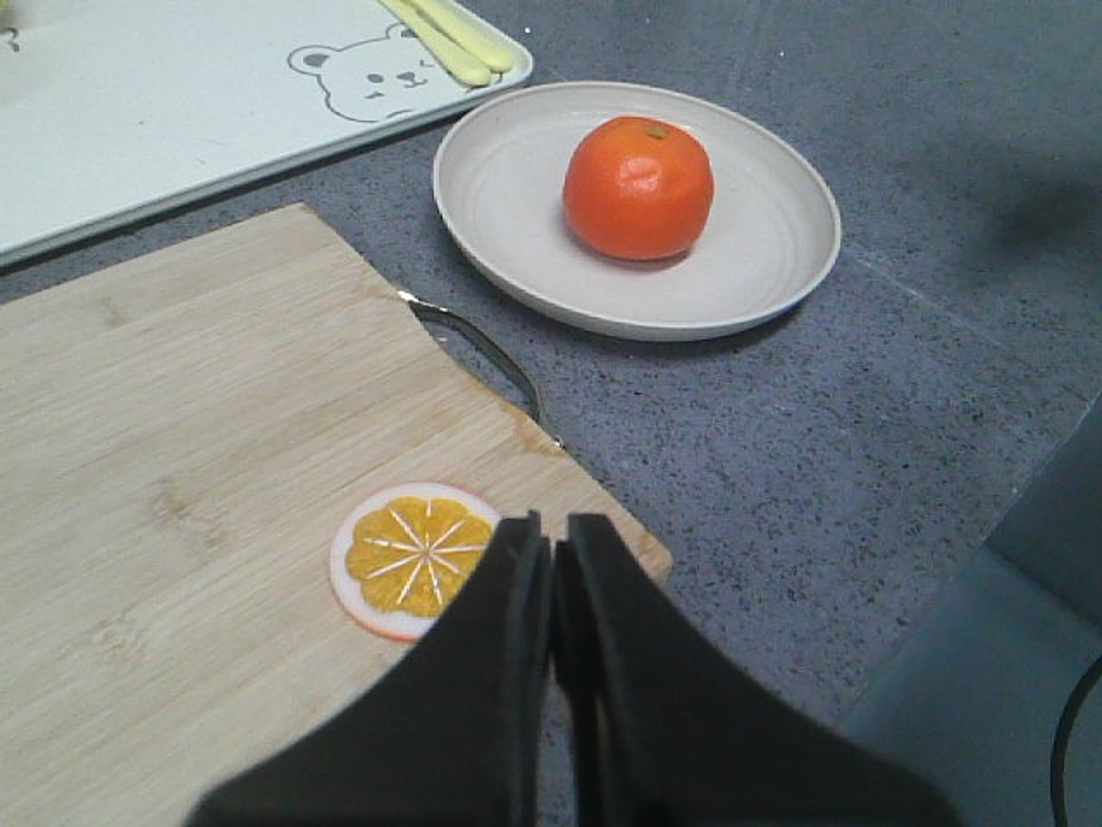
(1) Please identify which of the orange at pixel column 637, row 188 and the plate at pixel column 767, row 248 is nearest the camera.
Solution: The orange.
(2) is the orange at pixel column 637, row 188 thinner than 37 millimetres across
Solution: No.
